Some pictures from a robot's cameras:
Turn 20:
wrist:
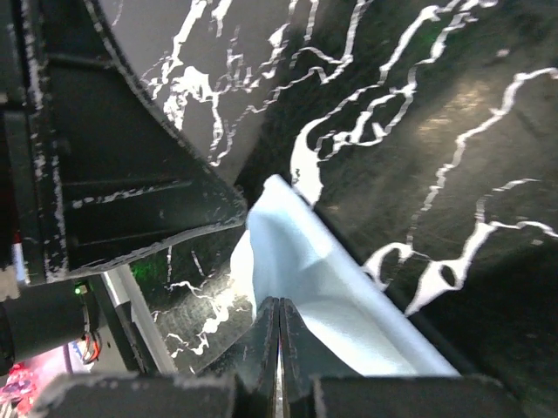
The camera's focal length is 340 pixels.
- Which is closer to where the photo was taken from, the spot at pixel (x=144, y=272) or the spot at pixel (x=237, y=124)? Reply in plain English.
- The spot at pixel (x=237, y=124).
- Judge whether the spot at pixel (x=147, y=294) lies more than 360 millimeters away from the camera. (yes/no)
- no
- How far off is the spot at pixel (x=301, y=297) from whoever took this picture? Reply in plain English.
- 147 millimeters.
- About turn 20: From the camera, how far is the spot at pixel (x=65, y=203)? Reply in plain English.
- The spot at pixel (x=65, y=203) sits about 95 millimeters away.
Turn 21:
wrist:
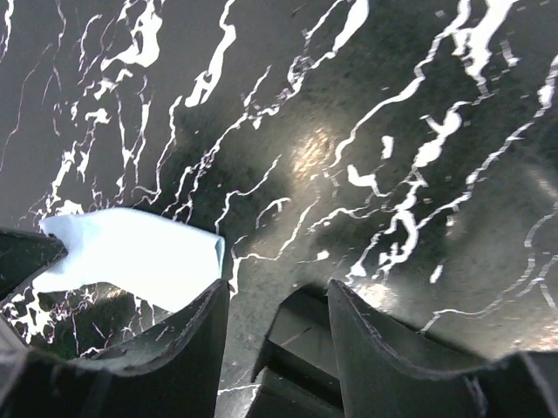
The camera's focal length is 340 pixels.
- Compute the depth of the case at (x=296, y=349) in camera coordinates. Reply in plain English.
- Around 190 millimeters.
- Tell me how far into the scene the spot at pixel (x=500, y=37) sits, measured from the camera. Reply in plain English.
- Roughly 144 millimeters.
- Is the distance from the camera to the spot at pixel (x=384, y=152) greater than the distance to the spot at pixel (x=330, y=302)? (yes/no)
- yes
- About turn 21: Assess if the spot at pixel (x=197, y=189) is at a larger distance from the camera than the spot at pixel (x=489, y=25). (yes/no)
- yes
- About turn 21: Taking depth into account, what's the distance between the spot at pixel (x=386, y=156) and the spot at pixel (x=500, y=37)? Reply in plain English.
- That's roughly 68 millimeters.
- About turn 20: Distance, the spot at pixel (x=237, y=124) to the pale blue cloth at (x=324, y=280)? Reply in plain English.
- roughly 88 millimeters
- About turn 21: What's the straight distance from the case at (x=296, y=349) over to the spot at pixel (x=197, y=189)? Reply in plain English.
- My estimate is 115 millimeters.
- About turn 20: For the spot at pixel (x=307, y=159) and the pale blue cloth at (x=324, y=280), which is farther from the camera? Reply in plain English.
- The spot at pixel (x=307, y=159) is further away.
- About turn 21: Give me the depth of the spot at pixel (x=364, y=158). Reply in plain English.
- It's roughly 177 millimeters from the lens.
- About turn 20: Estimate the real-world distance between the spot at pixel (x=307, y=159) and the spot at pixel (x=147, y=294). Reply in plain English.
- About 189 millimeters, straight-line.
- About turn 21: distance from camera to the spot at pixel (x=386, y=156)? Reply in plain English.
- Looks like 172 millimeters.
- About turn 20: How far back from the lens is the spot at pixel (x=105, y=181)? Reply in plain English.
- That's 103 millimeters.
